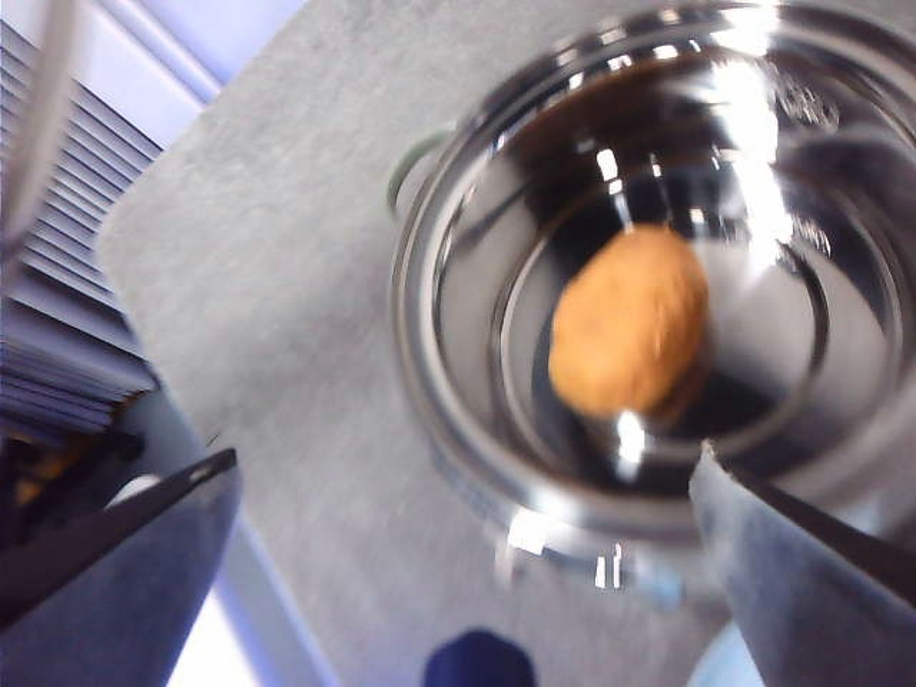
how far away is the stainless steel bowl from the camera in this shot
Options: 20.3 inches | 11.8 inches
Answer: 11.8 inches
